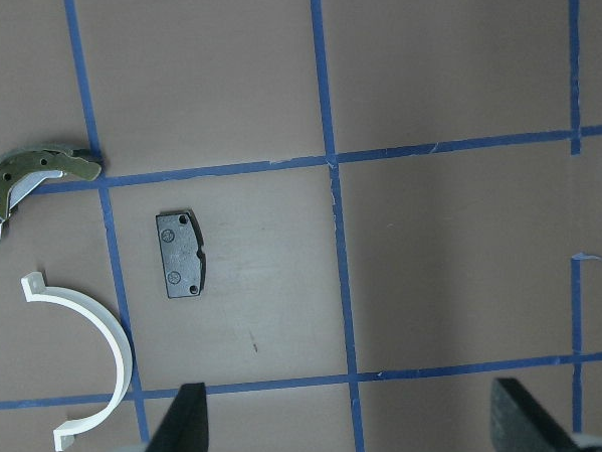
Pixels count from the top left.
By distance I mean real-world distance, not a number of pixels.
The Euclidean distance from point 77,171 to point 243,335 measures 24 cm.
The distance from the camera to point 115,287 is 50 cm.
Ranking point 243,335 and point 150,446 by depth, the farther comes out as point 243,335.
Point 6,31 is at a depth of 46 cm.
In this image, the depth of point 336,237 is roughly 48 cm.
